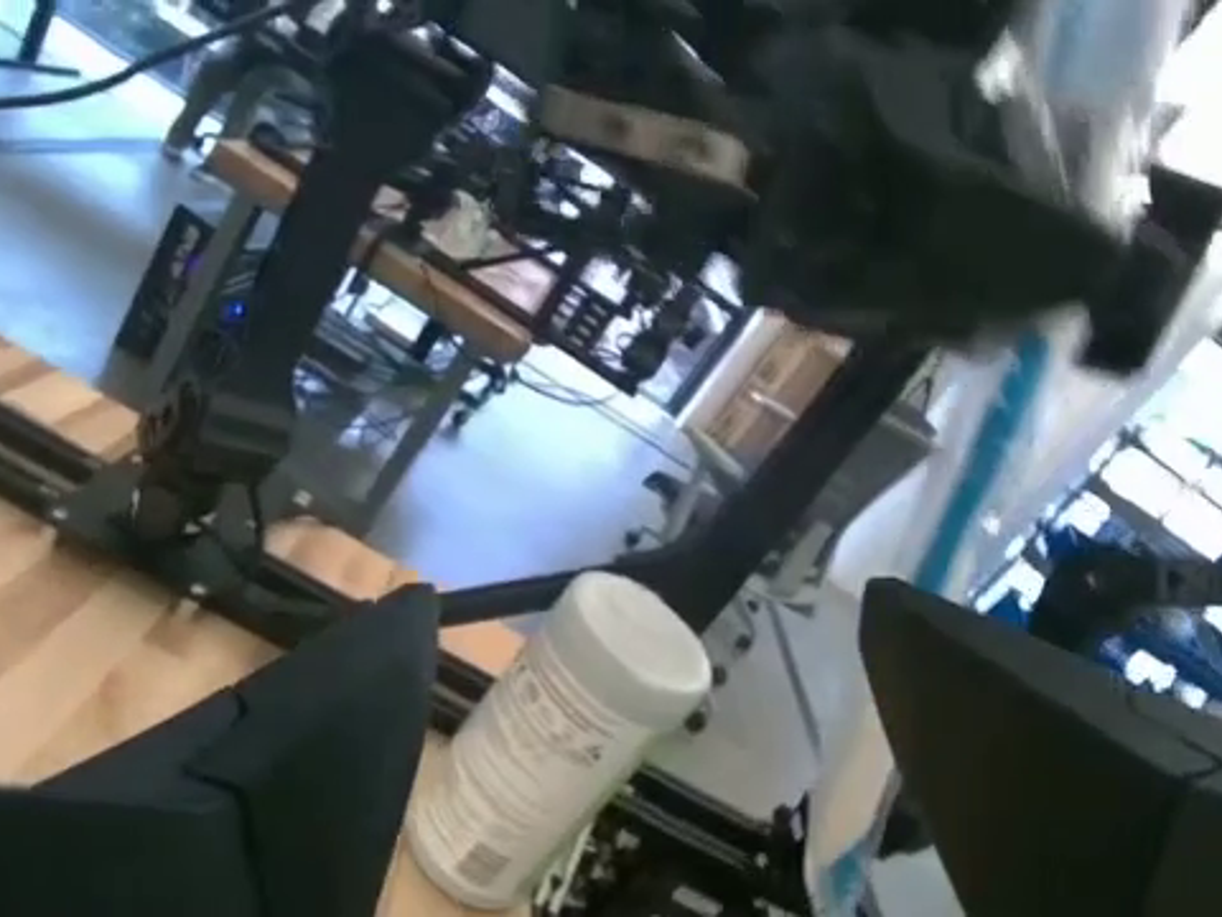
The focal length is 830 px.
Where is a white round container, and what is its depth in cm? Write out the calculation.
Location: (607, 683)
Edge pixels: (492, 691), (606, 793)
Apparent size = √((606 − 492)² + (793 − 691)²) = 153 px
True size ≈ 9.2 cm
Depth = focal length × true size ÷ apparent size = 830 × 9.2 ÷ 153 = 49.9 cm
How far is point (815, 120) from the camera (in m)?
0.175
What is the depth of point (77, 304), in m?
2.527
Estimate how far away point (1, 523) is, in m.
0.568
